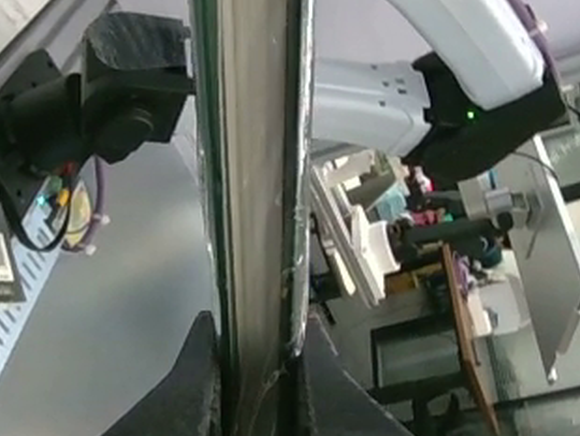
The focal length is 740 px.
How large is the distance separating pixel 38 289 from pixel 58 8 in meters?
0.294

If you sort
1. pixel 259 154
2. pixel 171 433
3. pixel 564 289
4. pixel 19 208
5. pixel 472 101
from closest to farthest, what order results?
pixel 171 433 → pixel 259 154 → pixel 19 208 → pixel 472 101 → pixel 564 289

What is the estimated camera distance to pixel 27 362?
498 mm

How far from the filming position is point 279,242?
11.4cm

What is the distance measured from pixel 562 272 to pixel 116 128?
0.658 m

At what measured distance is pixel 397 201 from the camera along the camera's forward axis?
60.05 inches

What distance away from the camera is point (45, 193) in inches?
22.21

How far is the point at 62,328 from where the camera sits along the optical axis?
21.52 inches

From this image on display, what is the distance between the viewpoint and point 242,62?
0.102 metres

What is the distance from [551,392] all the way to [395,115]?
168.15 inches

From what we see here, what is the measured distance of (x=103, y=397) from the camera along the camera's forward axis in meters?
0.571

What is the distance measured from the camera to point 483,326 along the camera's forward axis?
3867mm

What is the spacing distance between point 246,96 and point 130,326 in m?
0.564

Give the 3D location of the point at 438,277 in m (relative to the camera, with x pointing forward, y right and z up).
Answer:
(4.702, 0.943, -0.382)

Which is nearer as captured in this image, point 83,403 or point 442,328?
point 83,403

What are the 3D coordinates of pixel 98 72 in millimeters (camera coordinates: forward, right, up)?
(483, -128, 97)

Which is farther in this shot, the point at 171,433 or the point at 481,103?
the point at 481,103

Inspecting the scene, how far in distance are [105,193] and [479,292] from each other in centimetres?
344.7

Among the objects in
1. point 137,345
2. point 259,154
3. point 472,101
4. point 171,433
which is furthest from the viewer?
point 137,345

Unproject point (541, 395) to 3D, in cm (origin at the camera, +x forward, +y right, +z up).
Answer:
(437.7, 149.1, -105.7)

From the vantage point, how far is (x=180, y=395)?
9.5 centimetres

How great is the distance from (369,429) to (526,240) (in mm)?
1047
